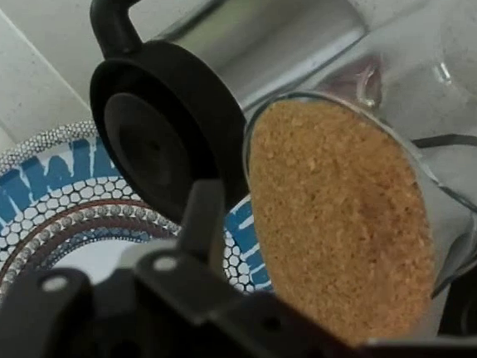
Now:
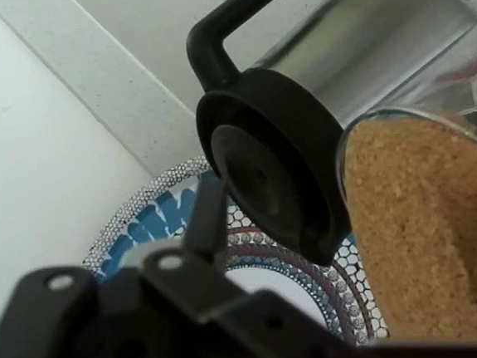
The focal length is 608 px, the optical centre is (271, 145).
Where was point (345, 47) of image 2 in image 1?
[246, 32]
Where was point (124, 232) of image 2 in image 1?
out of view
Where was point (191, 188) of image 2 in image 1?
[61, 156]
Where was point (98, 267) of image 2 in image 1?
out of view
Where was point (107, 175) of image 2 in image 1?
out of view
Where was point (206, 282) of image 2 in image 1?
on the gripper
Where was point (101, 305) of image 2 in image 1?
on the gripper
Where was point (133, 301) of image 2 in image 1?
on the gripper
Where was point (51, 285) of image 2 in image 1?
on the gripper
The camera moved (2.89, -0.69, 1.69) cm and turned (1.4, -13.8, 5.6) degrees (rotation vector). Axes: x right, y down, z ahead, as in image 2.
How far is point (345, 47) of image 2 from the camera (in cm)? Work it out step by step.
Match in image 1: (246, 32)
Lens distortion: small
Corrected for the turn = (246, 32) rotated by (-1.4, 13.8, -5.6) degrees = (383, 41)
Disparity in x = 383 - 345 = 38 px
Pixels from centre = 383 - 271 = 112 px
Depth = (focal length · move right - pixels from centre · move ahead) / disparity = (608 · 2.89 - 112 · 1.69) / 38 = (1757.12 - 189.28) / 38 = 1567.84 / 38 = 41.3 cm
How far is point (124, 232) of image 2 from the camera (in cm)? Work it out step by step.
Match in image 1: out of view, so can't triangulate
Depth by eye ≈ 70.3 cm
